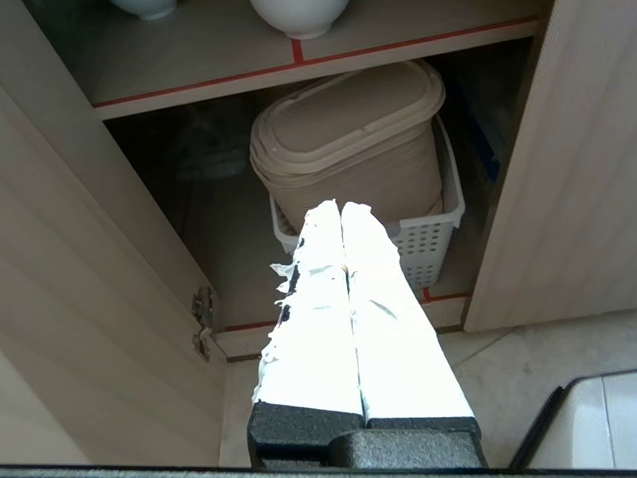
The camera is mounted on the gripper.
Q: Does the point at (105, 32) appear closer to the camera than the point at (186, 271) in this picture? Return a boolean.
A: True
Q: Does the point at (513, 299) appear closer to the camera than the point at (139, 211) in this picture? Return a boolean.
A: False
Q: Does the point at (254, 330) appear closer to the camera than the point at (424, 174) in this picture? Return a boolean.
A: False
